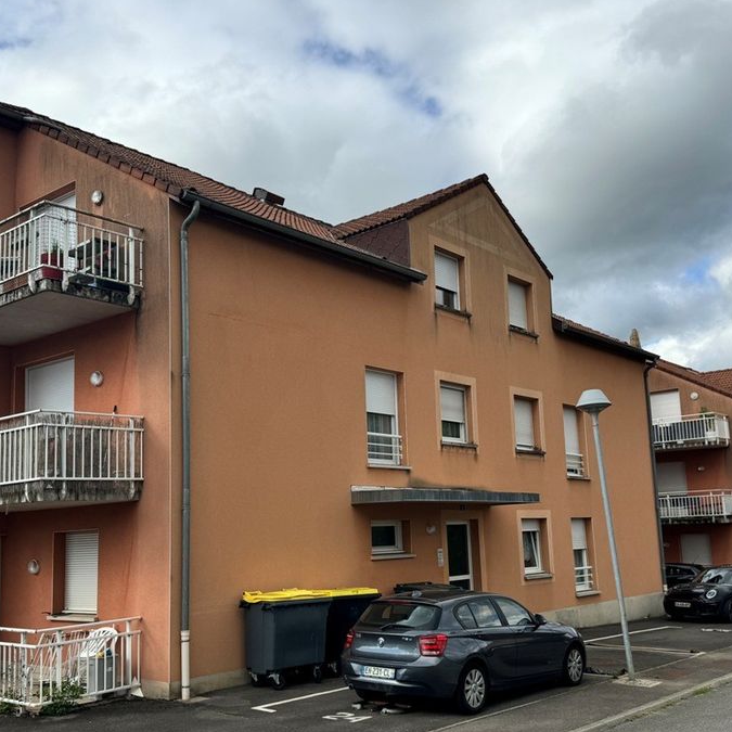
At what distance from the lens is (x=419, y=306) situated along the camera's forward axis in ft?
55.2

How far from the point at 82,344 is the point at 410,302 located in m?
6.16

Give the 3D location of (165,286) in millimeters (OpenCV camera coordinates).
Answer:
(-2826, -1112, 12260)

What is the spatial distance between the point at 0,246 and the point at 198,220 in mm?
3136

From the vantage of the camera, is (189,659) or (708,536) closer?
(189,659)

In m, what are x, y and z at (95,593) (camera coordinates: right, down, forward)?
(-4.05, 3.42, 12.84)

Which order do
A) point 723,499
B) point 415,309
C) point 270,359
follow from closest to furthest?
1. point 270,359
2. point 415,309
3. point 723,499

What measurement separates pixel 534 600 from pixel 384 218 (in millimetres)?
8553

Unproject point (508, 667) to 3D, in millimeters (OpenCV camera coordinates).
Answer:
(1714, 3636, 10252)

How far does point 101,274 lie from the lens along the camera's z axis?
40.4ft

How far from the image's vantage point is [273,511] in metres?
13.0

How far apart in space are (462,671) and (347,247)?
26.0ft

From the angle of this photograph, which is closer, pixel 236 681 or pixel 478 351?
pixel 236 681

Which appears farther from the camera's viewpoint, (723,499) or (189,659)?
(723,499)

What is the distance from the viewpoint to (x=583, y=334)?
829 inches

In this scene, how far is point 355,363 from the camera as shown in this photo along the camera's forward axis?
15.1m

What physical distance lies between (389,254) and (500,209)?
382 centimetres

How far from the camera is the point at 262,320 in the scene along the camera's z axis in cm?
1354

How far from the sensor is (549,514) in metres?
19.1

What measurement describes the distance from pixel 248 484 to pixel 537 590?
8278mm

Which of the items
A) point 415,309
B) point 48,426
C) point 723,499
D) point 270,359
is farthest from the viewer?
point 723,499

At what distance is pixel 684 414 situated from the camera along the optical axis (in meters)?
33.6

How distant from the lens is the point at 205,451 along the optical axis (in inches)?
481
